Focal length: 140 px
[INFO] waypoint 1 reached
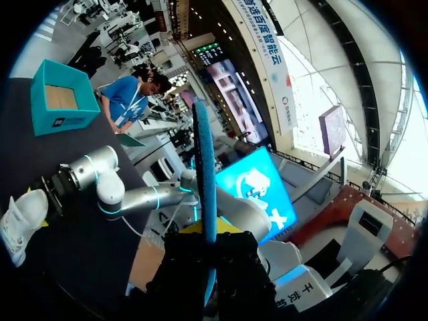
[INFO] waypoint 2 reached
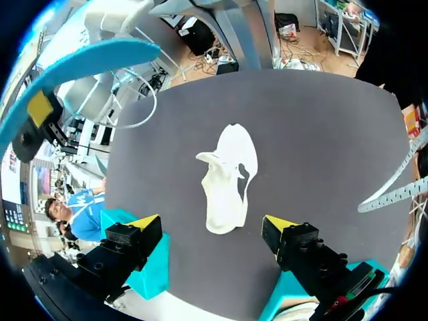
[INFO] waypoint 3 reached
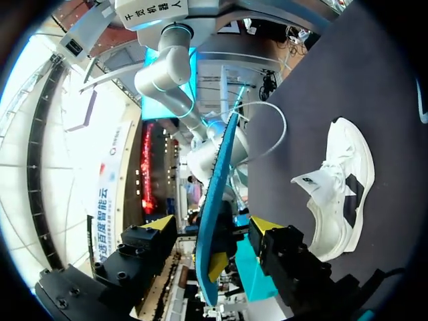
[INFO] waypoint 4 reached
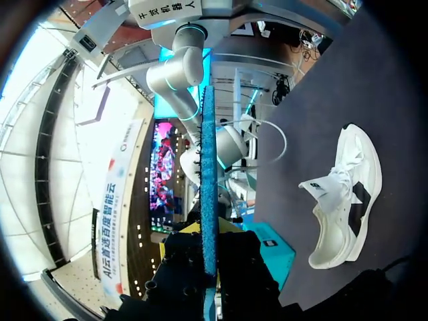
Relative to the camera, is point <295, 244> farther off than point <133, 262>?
no
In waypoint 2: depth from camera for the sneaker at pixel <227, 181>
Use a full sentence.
Relative to the camera, the sneaker at pixel <227, 181> sits at a depth of 30.3 centimetres.
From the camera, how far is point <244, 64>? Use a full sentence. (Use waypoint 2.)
Seen from the camera, point <244, 64> lies at a depth of 71.8 centimetres.
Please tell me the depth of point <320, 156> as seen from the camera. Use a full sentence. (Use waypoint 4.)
As far as I can tell, point <320, 156> is 33.1 centimetres from the camera.
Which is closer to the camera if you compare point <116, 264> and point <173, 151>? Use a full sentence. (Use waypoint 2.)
Comparing how far point <116, 264> and point <173, 151> are from the camera, the nearer is point <116, 264>.
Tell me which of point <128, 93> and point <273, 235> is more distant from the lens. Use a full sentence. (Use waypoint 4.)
Of point <128, 93> and point <273, 235>, the more distant from the viewpoint is point <128, 93>.
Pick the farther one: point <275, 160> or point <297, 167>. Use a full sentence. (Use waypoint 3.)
Between point <275, 160> and point <297, 167>, the object deeper in the scene is point <275, 160>.
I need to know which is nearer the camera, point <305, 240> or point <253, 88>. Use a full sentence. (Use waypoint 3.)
Weighing point <305, 240> against point <253, 88> for camera distance, the nearer is point <305, 240>.
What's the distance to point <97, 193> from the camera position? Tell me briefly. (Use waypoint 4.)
Point <97, 193> sits 430.5 centimetres from the camera.
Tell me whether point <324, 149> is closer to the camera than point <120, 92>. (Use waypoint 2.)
yes
